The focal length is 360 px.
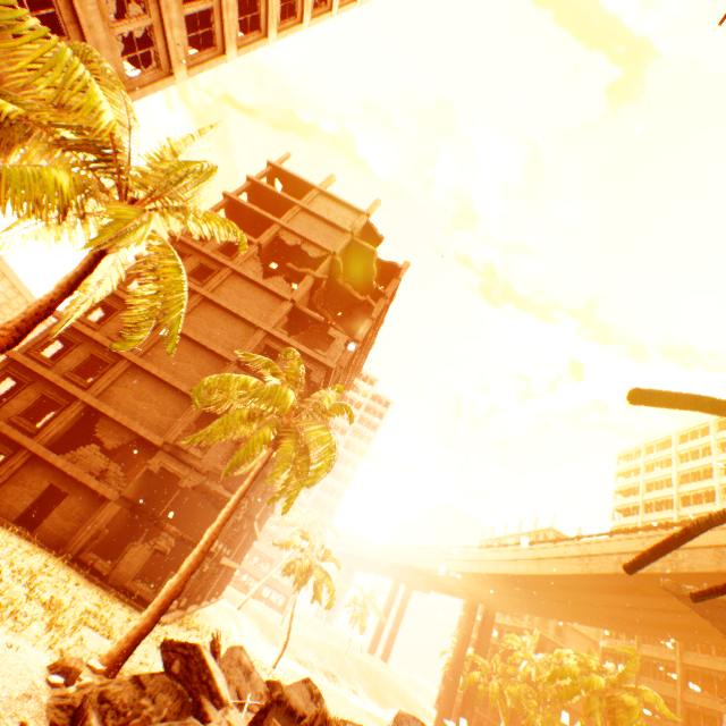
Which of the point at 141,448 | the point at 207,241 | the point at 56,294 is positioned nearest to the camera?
the point at 56,294

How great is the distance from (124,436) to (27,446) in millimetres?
4043

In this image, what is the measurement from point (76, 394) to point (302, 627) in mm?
54647

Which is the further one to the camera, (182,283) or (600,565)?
(600,565)

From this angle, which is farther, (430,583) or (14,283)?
(430,583)

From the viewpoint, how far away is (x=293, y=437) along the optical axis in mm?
13930

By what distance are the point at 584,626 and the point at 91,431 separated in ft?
230

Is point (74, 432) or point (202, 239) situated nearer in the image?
point (74, 432)

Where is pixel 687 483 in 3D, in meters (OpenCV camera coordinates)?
(39.65, 14.74, 44.28)

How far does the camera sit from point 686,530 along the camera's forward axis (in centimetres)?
111

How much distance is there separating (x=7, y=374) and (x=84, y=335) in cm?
405

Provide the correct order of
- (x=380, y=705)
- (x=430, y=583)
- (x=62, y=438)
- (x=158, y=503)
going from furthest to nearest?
(x=430, y=583) → (x=380, y=705) → (x=158, y=503) → (x=62, y=438)

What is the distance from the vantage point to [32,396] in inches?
765

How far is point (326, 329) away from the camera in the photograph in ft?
105

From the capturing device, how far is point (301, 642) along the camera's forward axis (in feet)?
154

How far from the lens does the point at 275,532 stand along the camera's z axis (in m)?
55.9

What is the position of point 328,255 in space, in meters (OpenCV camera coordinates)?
(-2.83, -8.76, 29.66)

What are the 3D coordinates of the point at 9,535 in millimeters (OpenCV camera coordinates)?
(-14267, 6985, 14656)

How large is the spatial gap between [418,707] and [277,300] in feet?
207

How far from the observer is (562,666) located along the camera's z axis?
27344 millimetres

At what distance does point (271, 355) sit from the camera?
87.2ft

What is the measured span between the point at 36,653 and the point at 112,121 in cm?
1024

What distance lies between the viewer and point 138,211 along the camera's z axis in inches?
303
